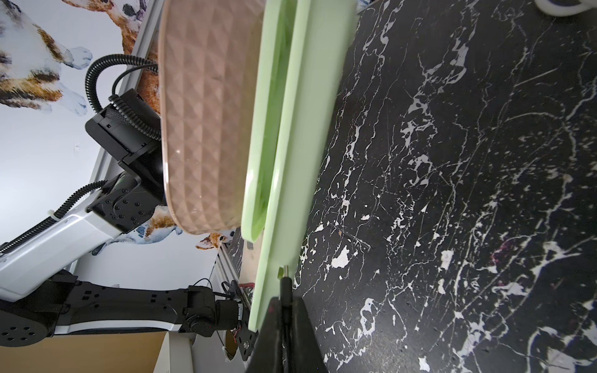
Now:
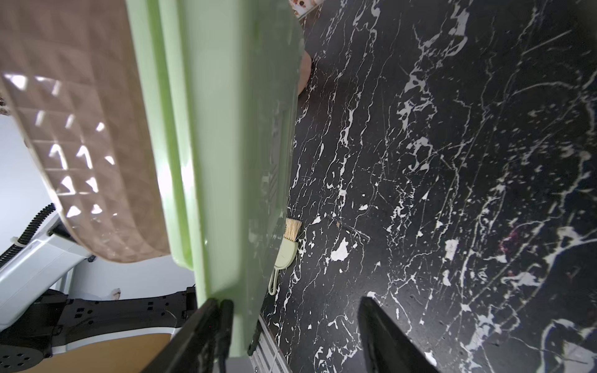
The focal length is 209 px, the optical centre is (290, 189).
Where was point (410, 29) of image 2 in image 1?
[415, 57]
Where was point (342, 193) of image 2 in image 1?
[346, 203]
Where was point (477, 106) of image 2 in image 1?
[473, 129]
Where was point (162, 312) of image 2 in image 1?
[164, 306]
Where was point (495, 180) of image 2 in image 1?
[488, 197]
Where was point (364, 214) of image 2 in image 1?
[366, 223]
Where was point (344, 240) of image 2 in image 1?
[345, 247]
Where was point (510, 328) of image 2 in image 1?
[499, 335]
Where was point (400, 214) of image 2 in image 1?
[400, 224]
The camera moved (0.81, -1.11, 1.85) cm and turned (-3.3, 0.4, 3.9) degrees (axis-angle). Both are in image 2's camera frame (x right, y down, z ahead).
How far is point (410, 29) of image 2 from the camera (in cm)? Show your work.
Same point in image 1: (415, 57)
Lens distortion: small, but non-square pixels can throw off triangulation
Depth ≈ 30.1 cm
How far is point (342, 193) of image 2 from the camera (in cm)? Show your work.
Same point in image 1: (346, 203)
Lens distortion: small
Without the rotation = (346, 203) rotated by (3.3, -0.4, -3.9) degrees = (345, 187)
Disparity in y = 187 - 193 = -6 px, too small to triangulate
Depth ≈ 34.6 cm
